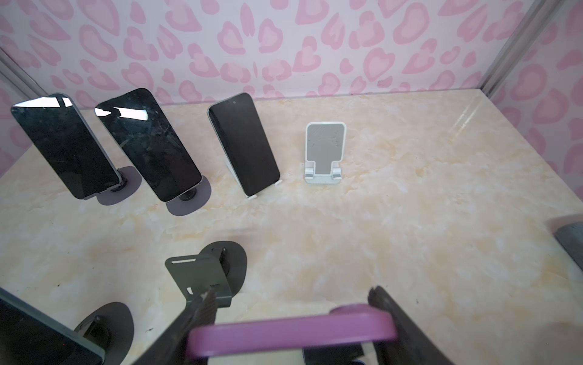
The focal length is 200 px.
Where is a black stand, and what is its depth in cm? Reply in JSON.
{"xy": [215, 269], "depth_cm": 22.1}
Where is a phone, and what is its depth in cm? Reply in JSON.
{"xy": [130, 114], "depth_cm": 27.6}
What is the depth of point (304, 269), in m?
0.302
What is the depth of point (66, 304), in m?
0.291
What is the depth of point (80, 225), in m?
0.360
